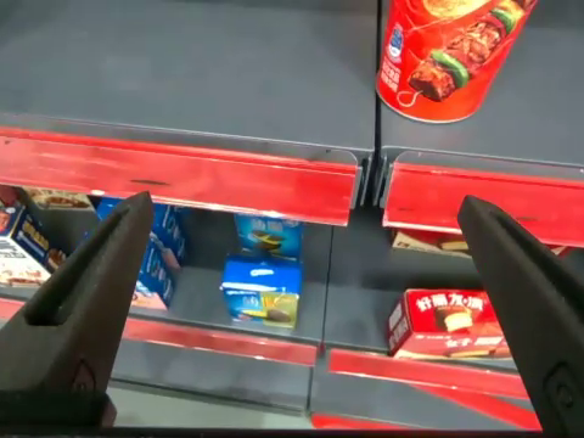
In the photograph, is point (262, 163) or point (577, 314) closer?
point (577, 314)

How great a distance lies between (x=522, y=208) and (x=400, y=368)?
385 mm

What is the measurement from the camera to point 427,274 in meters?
0.61

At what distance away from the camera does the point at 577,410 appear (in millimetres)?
75

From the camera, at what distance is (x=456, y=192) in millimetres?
228

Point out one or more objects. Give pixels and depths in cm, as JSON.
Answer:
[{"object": "red shelf lip", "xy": [136, 164], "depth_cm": 24.1}]

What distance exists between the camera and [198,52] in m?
0.27

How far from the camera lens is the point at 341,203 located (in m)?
0.24

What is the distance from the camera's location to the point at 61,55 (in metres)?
0.27

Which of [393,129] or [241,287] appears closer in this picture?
[393,129]

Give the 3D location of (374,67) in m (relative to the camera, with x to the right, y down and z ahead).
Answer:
(0.054, -0.100, 0.263)

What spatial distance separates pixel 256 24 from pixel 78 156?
0.508ft

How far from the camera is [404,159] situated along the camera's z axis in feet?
0.74

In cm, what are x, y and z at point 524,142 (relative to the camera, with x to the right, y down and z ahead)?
(13.2, -4.3, 22.7)

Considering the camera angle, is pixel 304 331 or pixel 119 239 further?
pixel 304 331

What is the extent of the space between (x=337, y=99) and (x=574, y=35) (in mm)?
174

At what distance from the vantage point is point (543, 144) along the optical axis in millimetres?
227

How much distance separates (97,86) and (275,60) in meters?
0.12
